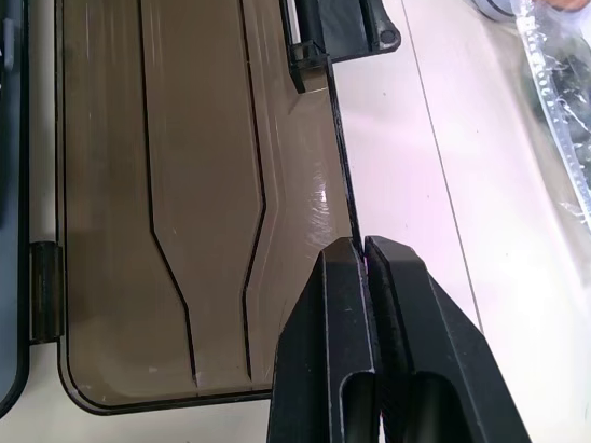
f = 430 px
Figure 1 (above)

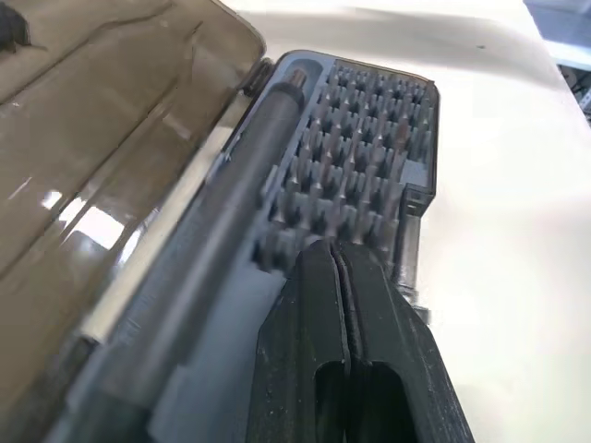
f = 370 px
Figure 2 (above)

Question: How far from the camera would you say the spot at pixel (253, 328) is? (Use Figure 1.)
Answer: 122mm

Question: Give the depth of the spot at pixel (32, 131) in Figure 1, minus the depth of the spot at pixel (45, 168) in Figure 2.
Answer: 30mm

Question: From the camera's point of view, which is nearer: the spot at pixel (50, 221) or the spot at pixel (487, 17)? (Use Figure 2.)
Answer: the spot at pixel (50, 221)

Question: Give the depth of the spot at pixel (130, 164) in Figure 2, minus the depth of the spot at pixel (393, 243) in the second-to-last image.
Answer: 37mm

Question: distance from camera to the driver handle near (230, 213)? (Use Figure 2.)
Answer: 114mm

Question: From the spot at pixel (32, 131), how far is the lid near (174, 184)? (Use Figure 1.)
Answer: 53mm

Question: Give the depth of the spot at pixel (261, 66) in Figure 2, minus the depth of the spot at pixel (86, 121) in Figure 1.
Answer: 33mm

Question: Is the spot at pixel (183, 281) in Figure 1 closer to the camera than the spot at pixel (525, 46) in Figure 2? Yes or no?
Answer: yes

